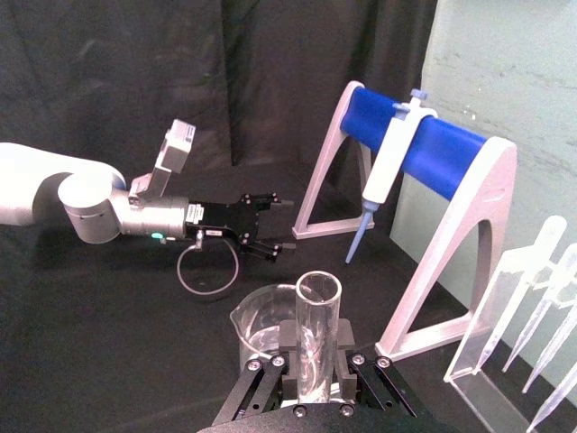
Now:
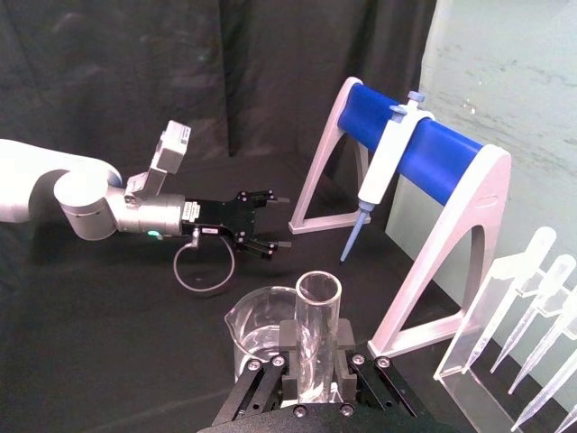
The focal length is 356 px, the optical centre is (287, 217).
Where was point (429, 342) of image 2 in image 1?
[438, 344]
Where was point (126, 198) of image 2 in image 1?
[130, 199]
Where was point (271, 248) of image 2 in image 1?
[276, 250]
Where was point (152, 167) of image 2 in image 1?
[157, 166]
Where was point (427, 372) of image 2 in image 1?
[437, 374]
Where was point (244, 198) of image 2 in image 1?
[248, 201]
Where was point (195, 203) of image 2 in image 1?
[198, 205]
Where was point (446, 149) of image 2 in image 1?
[450, 144]
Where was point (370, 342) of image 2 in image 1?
[377, 344]
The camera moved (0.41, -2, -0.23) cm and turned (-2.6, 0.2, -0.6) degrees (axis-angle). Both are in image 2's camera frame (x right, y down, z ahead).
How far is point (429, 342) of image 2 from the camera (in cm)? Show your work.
Same point in image 1: (438, 344)
Lens distortion: small
Corrected for the turn = (438, 344) rotated by (2.6, -0.2, 0.6) degrees = (433, 327)
Disparity in y = 327 - 342 = -15 px
Pixels from centre = 327 - 217 = 110 px
Depth = (focal length * move down - pixels from centre * move ahead) / disparity = (356 * (-2) - 110 * (-0.23)) / (-15) = (-712 - (-25.3)) / (-15) = -686.7 / (-15) = 45.8 cm
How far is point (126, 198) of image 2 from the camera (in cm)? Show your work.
Same point in image 1: (130, 199)
Lens distortion: small
Corrected for the turn = (130, 199) rotated by (2.6, -0.2, 0.6) degrees = (128, 181)
Disparity in y = 181 - 198 = -17 px
Pixels from centre = 181 - 217 = -36 px
Depth = (focal length * move down - pixels from centre * move ahead) / disparity = (356 * (-2) - (-36) * (-0.23)) / (-17) = (-712 - 8.28) / (-17) = -720.28 / (-17) = 42.4 cm
